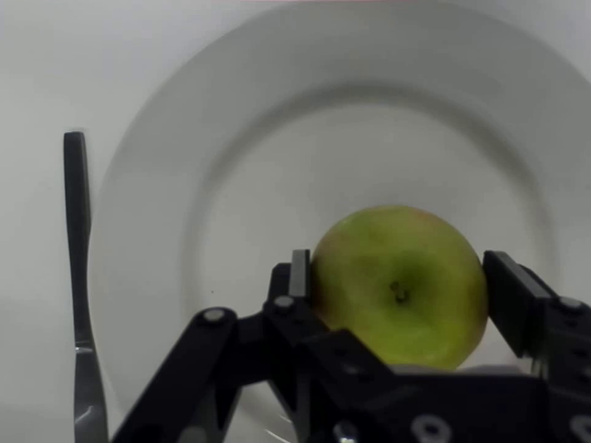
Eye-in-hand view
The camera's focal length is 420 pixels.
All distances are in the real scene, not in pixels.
- Give an estimate of the distance between the spot at pixel (559, 154) and the spot at pixel (221, 152). A rough figure will do. Say it as you would aloud.
- one hundred fifty-eight millimetres
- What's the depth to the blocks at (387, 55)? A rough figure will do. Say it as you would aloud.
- not found
- Is the spot at pixel (16, 340) more distant from the camera than 500 millimetres?
- nope
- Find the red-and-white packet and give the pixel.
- not in the image
